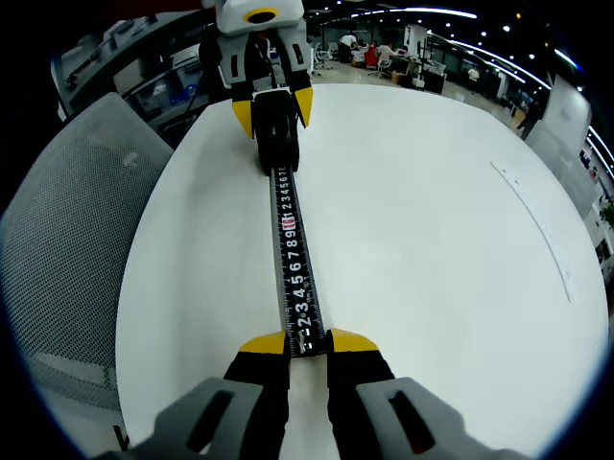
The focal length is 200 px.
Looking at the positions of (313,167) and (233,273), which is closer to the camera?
(233,273)

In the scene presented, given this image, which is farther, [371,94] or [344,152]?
[371,94]

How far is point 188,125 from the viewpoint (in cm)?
113.0

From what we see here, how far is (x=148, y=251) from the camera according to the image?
169 mm

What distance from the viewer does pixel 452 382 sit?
0.092 metres

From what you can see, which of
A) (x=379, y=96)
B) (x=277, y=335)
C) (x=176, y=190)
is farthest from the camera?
(x=379, y=96)

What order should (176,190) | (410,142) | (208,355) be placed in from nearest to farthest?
1. (208,355)
2. (176,190)
3. (410,142)

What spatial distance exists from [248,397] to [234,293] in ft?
0.337

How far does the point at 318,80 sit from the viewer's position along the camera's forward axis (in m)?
2.843

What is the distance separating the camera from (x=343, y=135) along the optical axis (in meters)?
0.271

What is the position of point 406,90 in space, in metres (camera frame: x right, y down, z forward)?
(0.323, -0.492, 0.492)

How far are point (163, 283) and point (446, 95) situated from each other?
5022 millimetres

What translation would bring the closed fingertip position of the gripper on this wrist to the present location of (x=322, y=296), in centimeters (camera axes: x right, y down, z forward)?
(0.5, -1.9, 1.6)

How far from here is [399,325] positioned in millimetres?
125

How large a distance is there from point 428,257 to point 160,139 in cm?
45.2

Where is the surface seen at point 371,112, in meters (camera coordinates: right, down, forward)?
(0.122, -0.246, 0.334)

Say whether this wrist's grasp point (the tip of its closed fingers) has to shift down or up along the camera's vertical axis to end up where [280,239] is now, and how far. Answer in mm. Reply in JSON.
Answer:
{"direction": "up", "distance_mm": 60}

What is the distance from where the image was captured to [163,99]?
28.75 inches

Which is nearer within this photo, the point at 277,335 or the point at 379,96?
the point at 277,335

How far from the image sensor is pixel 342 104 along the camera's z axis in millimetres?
358

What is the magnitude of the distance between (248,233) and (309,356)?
0.381 ft

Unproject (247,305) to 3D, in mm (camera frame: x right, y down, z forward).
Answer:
(-47, 51, 139)

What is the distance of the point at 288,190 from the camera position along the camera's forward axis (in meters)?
0.188

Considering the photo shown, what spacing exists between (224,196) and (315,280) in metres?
0.137

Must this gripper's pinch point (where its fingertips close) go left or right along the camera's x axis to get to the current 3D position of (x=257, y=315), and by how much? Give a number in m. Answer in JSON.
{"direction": "left", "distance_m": 0.042}

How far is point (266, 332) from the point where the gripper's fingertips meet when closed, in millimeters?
35

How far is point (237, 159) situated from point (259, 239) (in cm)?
14.2
